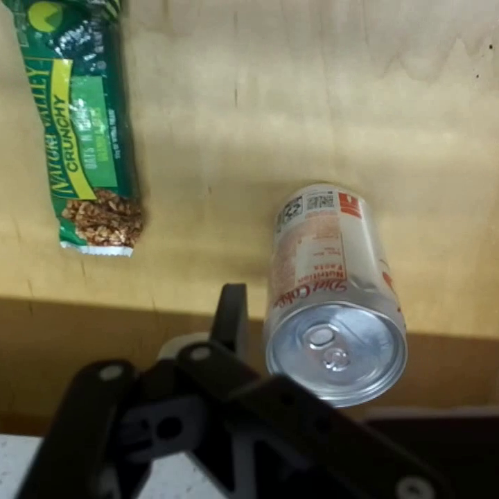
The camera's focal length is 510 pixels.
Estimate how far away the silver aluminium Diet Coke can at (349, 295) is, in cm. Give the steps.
Physical size ≈ 5.0 cm
Endpoints: (268, 295), (396, 295)
Size in pixels = 396 − 268 = 128 px
Depth = focal length × physical size ÷ size in pixels = 510 × 5.0 ÷ 128 = 19.9 cm
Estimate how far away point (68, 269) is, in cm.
29.1
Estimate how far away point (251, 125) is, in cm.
25.1
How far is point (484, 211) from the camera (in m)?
0.27
